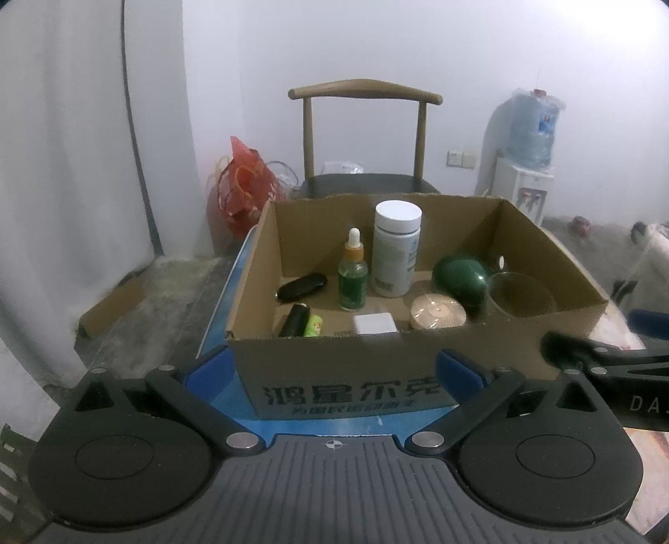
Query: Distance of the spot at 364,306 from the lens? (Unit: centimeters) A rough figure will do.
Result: 36 cm
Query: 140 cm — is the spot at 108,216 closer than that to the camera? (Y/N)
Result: Y
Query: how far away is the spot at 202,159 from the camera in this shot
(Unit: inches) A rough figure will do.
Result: 43 in
